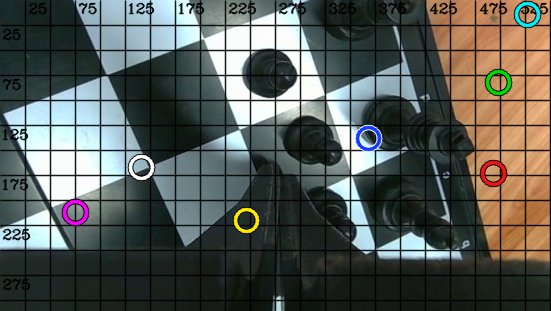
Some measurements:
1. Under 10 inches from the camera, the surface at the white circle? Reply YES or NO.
YES
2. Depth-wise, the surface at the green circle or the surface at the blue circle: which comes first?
the surface at the blue circle
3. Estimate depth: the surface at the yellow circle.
approximately 3.9 inches
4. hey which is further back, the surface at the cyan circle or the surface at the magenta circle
the surface at the cyan circle
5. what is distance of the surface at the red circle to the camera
approximately 7.8 inches
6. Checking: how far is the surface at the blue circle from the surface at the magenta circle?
approximately 3.9 inches
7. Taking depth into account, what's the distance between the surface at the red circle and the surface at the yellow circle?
approximately 5.6 inches
